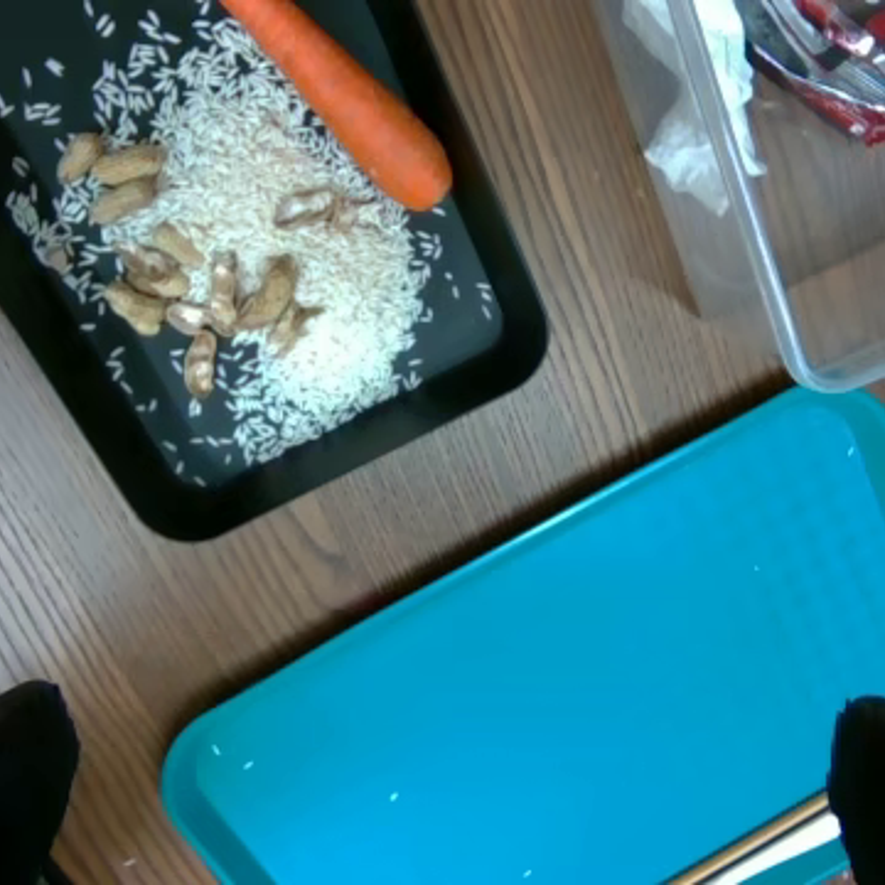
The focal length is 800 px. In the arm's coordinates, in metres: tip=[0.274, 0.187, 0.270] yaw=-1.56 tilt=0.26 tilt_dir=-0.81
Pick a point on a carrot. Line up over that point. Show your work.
Carrot: pixel (379, 131)
Where the gripper would land: (336, 354)
Error right in the picture: about 0.018 m
Error up in the picture: about 0.090 m
Picture right, in the arm's axes = (cos(yaw), sin(yaw)) = (cos(-1.56), sin(-1.56)) = (0.011, -1.000)
Picture up, in the arm's axes = (-sin(yaw), cos(yaw)) = (1.000, 0.011)
Move = error right * picture right + error up * picture up = 0.018 * (0.011, -1.000) + 0.090 * (1.000, 0.011) = (0.090, -0.017) m
Target = tip + move = (0.274, 0.187) + (0.090, -0.017) = (0.364, 0.170) m
Distance to move = sqrt(0.090^2 + (-0.017)^2) = 0.092 m
Lined up already (within 0.02 m)? 0.092 >= 0.02, so no
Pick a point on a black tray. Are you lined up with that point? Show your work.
Black tray: pixel (192, 487)
Where the gripper would land: (336, 354)
Error right in the picture: about -0.066 m
Error up in the picture: about -0.060 m
Picture right, in the arm's axes = (cos(yaw), sin(yaw)) = (cos(-1.56), sin(-1.56)) = (0.011, -1.000)
Picture up, in the arm's axes = (-sin(yaw), cos(yaw)) = (1.000, 0.011)
Move = error right * picture right + error up * picture up = -0.066 * (0.011, -1.000) + (-0.060) * (1.000, 0.011) = (-0.061, 0.065) m
Target = tip + move = (0.274, 0.187) + (-0.061, 0.065) = (0.213, 0.252) m
Distance to move = sqrt((-0.061)^2 + 0.065^2) = 0.089 m
Lined up (within 0.02 m)? 0.089 >= 0.02, so no
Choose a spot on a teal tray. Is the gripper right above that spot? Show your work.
Teal tray: pixel (559, 726)
Where the gripper would land: (336, 354)
Error right in the picture: about 0.113 m
Error up in the picture: about -0.206 m
Picture right, in the arm's axes = (cos(yaw), sin(yaw)) = (cos(-1.56), sin(-1.56)) = (0.011, -1.000)
Picture up, in the arm's axes = (-sin(yaw), cos(yaw)) = (1.000, 0.011)
Move = error right * picture right + error up * picture up = 0.113 * (0.011, -1.000) + (-0.206) * (1.000, 0.011) = (-0.205, -0.115) m
Target = tip + move = (0.274, 0.187) + (-0.205, -0.115) = (0.069, 0.072) m
Distance to move = sqrt((-0.205)^2 + (-0.115)^2) = 0.235 m
Lined up (within 0.02 m)? 0.235 >= 0.02, so no
